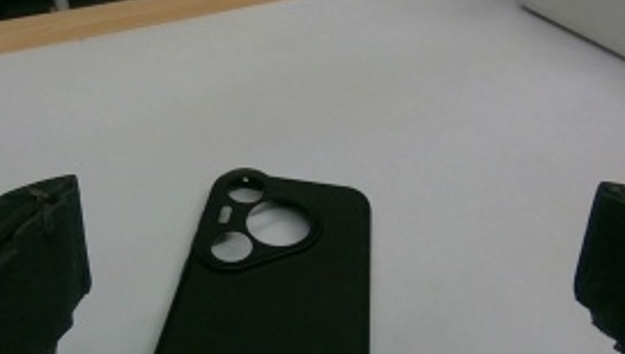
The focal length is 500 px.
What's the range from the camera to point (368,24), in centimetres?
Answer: 41.3 cm.
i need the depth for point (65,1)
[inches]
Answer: 60.7 in.
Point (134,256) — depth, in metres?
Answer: 0.216 m.
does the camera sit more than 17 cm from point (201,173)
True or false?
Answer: True.
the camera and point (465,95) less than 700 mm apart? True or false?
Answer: True.
